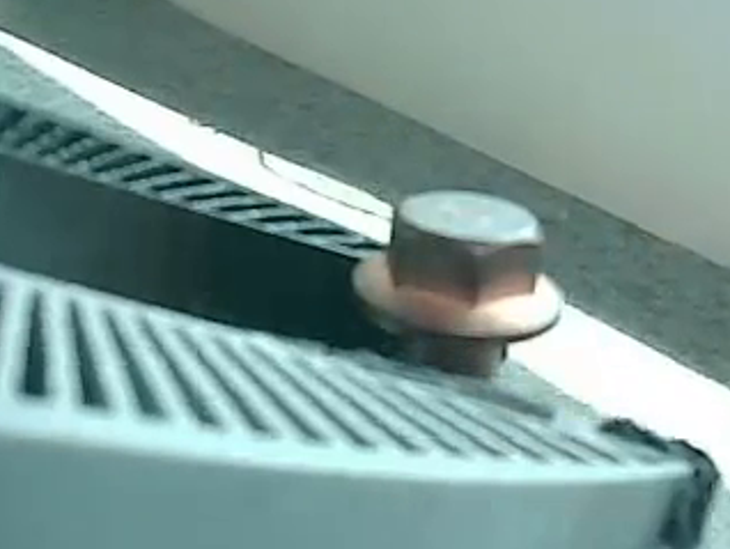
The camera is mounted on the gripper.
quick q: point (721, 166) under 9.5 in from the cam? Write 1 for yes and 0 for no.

0

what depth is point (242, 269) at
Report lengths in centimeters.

11.2 cm

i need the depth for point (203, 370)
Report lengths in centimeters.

7.0 cm

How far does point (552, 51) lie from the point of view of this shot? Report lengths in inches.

21.0 in

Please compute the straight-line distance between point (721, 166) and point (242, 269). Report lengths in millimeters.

423 mm

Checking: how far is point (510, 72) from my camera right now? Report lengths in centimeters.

55.5 cm

